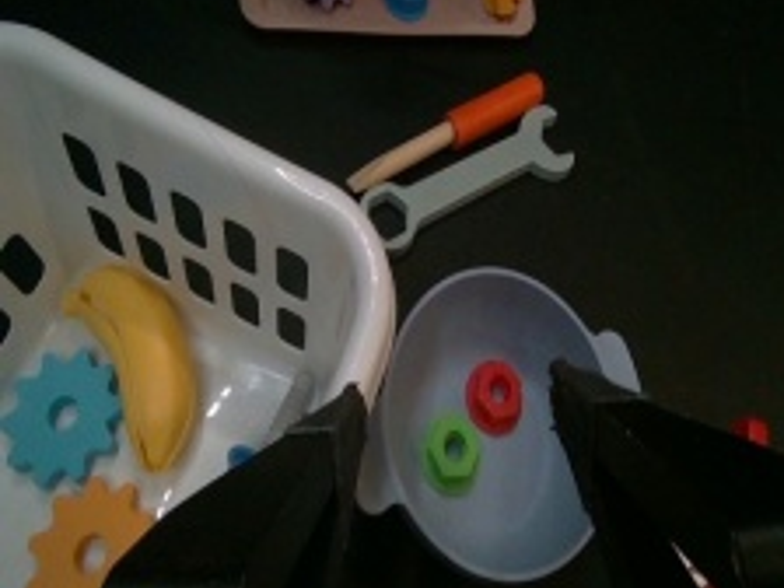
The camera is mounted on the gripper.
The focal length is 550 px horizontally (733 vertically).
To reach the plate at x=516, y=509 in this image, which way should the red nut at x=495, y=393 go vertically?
down
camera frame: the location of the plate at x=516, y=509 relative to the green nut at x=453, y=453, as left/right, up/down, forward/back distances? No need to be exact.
3 cm right, 2 cm down, 0 cm forward
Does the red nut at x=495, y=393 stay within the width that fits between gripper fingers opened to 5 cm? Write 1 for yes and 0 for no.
1
